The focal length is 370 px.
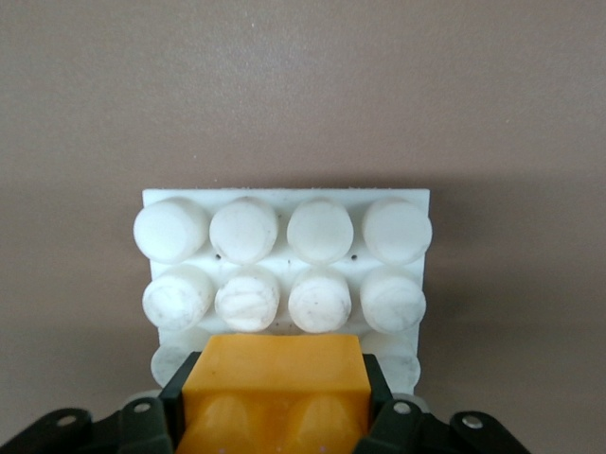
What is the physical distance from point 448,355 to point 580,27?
0.156 meters

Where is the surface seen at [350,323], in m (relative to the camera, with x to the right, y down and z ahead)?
(0.021, 0.044, 0.173)

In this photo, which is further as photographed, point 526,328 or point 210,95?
point 526,328

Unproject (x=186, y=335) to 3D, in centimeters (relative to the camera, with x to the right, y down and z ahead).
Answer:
(-5.6, 4.9, 17.0)

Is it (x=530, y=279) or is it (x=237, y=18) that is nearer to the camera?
(x=237, y=18)

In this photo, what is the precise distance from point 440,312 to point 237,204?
112 mm

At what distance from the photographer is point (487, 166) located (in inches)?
6.39

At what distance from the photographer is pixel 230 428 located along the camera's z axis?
0.107 metres

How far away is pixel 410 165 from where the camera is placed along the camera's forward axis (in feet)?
0.535

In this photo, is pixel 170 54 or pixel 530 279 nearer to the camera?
pixel 170 54

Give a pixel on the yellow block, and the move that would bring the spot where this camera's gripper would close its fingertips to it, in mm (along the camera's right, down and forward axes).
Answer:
(276, 392), offset (1, -11, -47)

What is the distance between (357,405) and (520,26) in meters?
0.159

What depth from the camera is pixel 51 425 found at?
10.0 centimetres

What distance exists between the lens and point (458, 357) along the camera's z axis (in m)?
0.187

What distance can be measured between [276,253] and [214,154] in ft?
0.174

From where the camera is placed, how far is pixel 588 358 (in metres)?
0.184

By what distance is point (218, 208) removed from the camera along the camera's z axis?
0.162 metres

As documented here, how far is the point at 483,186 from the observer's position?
165mm
